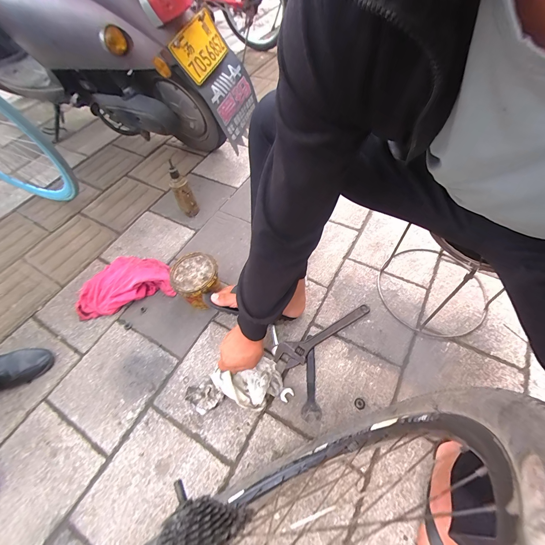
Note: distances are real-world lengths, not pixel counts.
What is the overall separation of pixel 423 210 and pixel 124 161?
121.1 cm

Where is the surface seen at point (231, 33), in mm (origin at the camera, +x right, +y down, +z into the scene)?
(-261, -1513, 1754)

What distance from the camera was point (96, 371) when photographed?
720mm

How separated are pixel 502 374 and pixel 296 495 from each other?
0.547 metres

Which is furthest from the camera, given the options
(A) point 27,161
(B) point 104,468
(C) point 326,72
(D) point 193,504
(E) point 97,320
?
(A) point 27,161

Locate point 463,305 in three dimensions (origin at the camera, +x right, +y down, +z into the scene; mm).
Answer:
(527, 92, 761)

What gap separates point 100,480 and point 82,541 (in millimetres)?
96

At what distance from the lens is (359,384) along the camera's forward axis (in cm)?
66.8

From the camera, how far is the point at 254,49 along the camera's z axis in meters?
1.736

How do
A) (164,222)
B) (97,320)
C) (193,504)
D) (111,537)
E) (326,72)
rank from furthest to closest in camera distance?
1. (164,222)
2. (97,320)
3. (111,537)
4. (193,504)
5. (326,72)

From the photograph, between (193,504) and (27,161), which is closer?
(193,504)

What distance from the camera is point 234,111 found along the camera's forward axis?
0.956 m

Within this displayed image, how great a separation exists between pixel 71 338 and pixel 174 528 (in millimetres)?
693

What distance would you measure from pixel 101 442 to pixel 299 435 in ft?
1.474

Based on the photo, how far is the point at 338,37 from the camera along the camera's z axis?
7.33 inches

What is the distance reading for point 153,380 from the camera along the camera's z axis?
2.296 ft

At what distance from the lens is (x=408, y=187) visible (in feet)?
1.556

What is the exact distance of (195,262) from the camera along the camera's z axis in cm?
75.7

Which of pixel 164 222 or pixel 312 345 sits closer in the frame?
pixel 312 345

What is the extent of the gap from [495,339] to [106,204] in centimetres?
133.7

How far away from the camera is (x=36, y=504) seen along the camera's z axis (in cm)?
57.3

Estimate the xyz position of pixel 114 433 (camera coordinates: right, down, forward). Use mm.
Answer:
(-363, 371, 637)

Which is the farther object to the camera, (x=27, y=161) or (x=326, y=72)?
(x=27, y=161)
